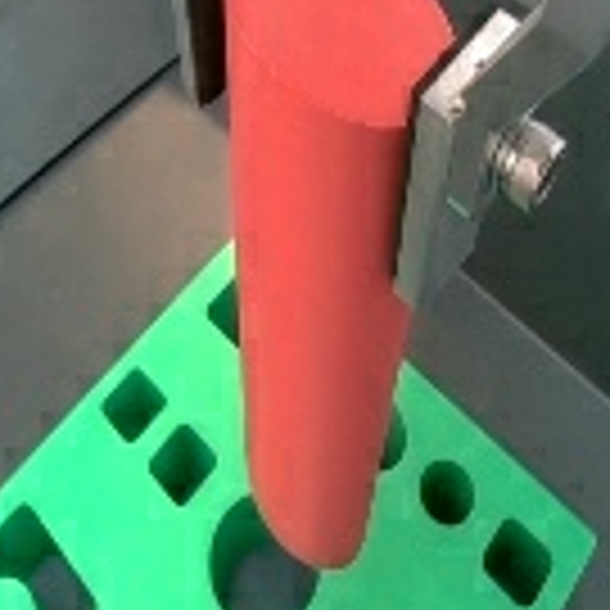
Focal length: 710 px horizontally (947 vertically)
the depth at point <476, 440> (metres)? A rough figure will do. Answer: Around 0.36 m.
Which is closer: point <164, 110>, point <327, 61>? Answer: The nearer one is point <327, 61>.
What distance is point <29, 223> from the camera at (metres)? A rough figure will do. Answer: Point <29, 223> sits about 0.49 m away.
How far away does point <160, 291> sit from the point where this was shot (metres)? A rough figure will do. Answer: Estimated at 0.47 m.
